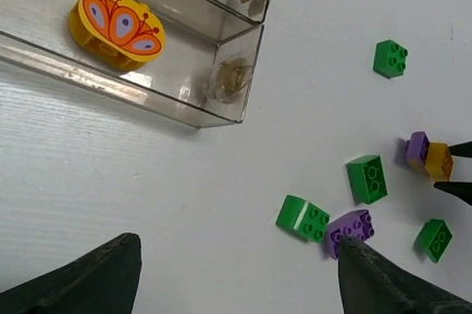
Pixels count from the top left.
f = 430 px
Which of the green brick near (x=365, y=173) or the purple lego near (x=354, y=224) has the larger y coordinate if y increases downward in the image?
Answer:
the purple lego
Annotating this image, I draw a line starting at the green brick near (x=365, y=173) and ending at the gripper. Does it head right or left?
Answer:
left
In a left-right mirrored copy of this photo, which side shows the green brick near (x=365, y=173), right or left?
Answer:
left
